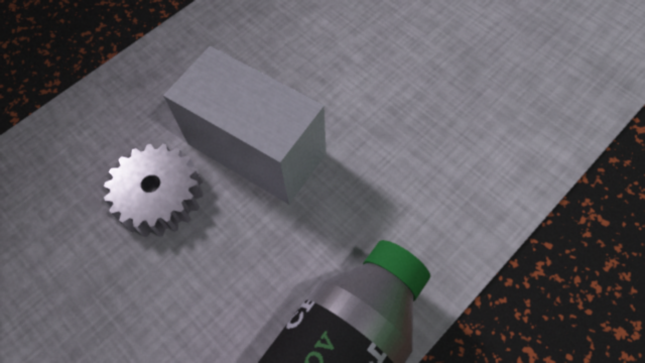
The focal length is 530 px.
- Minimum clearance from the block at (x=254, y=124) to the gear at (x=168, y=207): 10 mm
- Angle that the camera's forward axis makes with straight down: 27 degrees
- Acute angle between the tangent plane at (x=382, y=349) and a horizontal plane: 37 degrees
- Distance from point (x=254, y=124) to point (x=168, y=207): 67 mm
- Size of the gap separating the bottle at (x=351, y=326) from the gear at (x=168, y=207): 86 mm
